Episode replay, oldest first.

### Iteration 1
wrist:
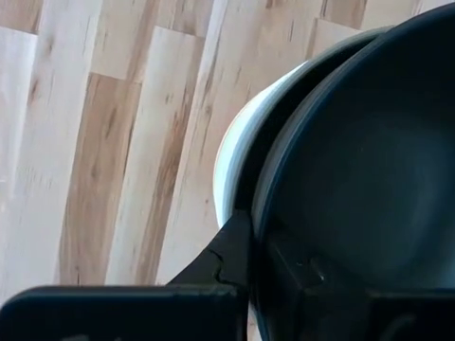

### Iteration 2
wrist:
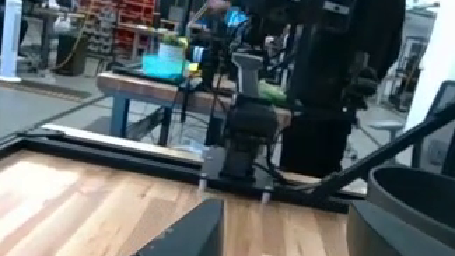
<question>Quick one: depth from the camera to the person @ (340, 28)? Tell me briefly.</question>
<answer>The person @ (340, 28) sits 60.8 centimeters from the camera.</answer>
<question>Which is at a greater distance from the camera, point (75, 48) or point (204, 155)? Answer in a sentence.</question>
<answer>As for point (75, 48) and point (204, 155), the farther away is point (75, 48).</answer>
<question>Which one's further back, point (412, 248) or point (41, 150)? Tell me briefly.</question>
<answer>For point (412, 248) versus point (41, 150), the deeper object is point (41, 150).</answer>
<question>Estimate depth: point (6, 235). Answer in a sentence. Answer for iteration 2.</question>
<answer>From where the picture was taken, point (6, 235) is about 50.0 centimeters away.</answer>
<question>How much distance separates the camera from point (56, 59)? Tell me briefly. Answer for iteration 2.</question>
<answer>From the lens, point (56, 59) is about 583.3 centimeters away.</answer>
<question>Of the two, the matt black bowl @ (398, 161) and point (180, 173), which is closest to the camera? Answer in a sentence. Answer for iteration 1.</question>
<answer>Measured from the camera, the closer of the matt black bowl @ (398, 161) and point (180, 173) is the matt black bowl @ (398, 161).</answer>
